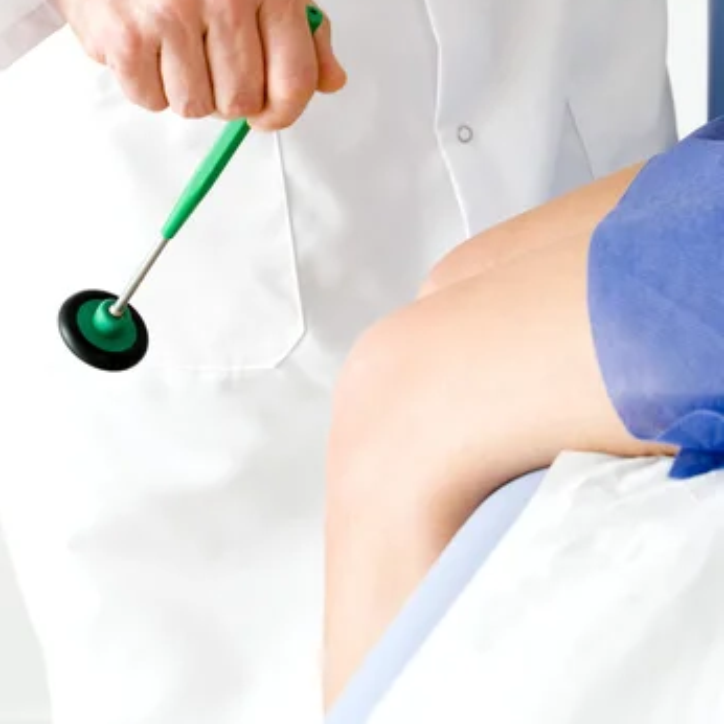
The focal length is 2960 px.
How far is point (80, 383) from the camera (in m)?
1.686
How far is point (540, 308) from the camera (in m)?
1.337
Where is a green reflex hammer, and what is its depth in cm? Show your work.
Pixel: (118, 317)
Edges: (84, 358), (319, 11)
Size in the image = sqrt((319 - 84)**2 + (358 - 11)**2) = 419 px
True size ~ 20.7 cm
Distance = focal length * true size / size in the image = 2960 * 20.7 / 419 = 146.2 cm
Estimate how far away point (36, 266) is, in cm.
167.4
